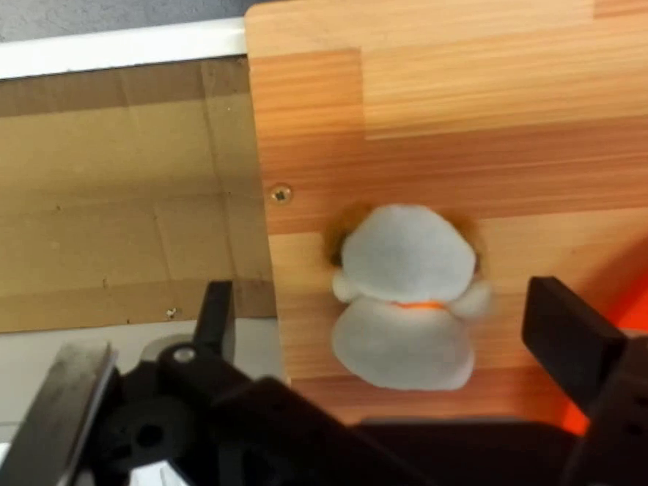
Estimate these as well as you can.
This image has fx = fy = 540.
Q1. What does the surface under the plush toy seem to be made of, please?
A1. Wood, or a wood-look material.

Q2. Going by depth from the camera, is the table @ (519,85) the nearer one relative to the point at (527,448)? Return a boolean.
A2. False

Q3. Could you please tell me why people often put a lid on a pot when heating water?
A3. A lid keeps heat from escaping, so the water boils sooner.

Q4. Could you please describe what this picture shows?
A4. A plush toy with a pale body and brown ears lies on a wooden surface between black gripper fingers, with a brown cardboard-like panel to the left and something orange-red at the right edge.

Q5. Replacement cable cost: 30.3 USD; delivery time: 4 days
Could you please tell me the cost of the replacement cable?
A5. The replacement cable costs 30.3 USD.

